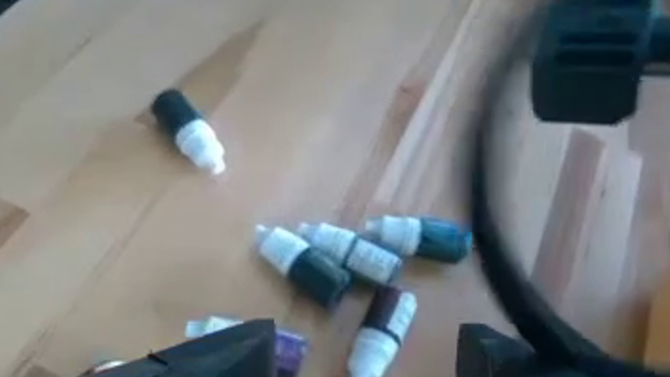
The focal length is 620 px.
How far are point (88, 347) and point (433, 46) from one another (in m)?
0.27

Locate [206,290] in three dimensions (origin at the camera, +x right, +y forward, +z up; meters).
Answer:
(-0.057, 0.269, -0.045)

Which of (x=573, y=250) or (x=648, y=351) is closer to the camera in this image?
(x=648, y=351)

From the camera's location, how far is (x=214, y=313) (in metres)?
0.26

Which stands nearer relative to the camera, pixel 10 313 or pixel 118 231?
pixel 10 313

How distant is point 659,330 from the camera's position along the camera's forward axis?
0.899 feet

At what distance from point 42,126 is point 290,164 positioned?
0.404 feet

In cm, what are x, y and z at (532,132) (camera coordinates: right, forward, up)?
(11.3, 36.4, 3.2)

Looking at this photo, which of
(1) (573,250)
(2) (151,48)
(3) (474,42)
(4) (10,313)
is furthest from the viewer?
(3) (474,42)

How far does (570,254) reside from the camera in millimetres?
317

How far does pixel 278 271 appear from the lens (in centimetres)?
28.0

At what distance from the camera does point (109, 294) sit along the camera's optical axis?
0.850ft

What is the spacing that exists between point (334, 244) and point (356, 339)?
0.04 meters

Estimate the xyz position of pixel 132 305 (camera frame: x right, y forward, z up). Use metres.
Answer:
(-0.087, 0.258, -0.050)

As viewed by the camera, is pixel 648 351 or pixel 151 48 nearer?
pixel 648 351

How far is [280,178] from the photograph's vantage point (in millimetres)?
311

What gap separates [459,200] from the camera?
1.066 feet

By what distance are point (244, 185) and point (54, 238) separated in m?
0.09

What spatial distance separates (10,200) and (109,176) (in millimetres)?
45

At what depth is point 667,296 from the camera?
0.28m

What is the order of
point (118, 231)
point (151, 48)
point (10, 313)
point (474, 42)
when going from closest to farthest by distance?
point (10, 313) → point (118, 231) → point (151, 48) → point (474, 42)

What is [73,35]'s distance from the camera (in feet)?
1.12

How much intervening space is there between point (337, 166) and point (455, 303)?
9.2 centimetres
